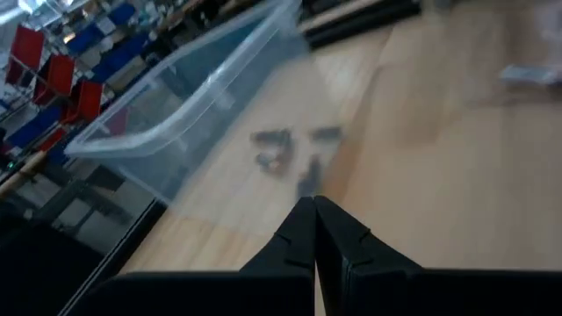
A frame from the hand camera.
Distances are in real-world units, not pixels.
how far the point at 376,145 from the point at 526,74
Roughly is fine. 13 centimetres
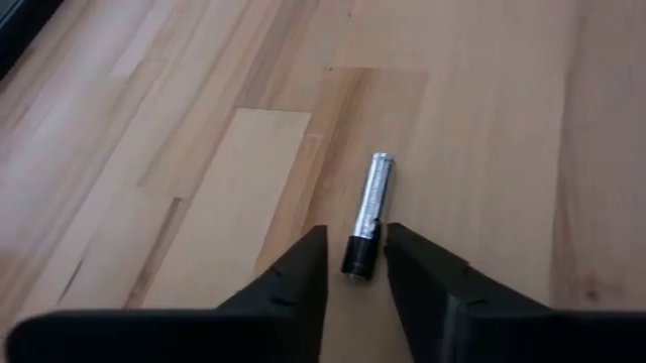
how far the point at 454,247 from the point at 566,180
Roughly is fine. 4 centimetres
